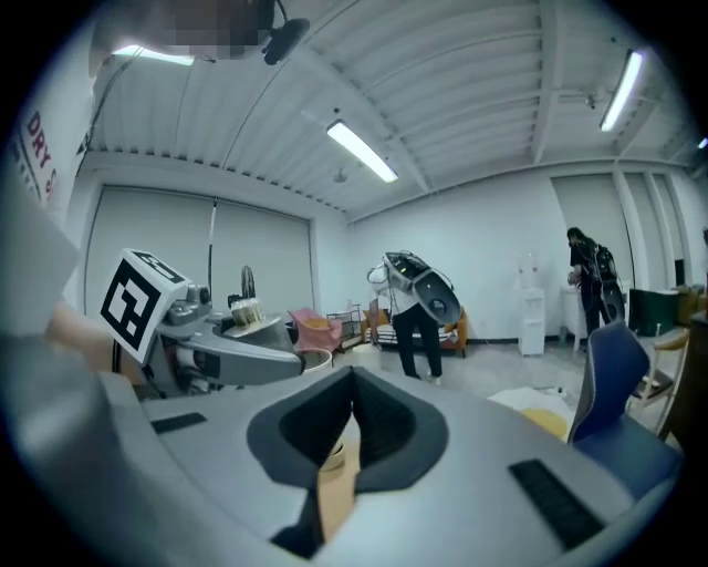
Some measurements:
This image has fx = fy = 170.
[request] Measure how far the surface at (261, 258) and the surface at (295, 194) are from each other. Measure in cm. Round it. Don't use digits.
[reply] one hundred thirty-two centimetres
[request] Where along the depth axis is the surface at (261, 258), counting from the camera? Measure in cm. Round it. Don't use digits.
[reply] two hundred forty-eight centimetres
[request] Measure the straight-line distance from the surface at (378, 157) to the surface at (238, 193). Measure in cm. Round it. Don't use digits.
[reply] two hundred one centimetres
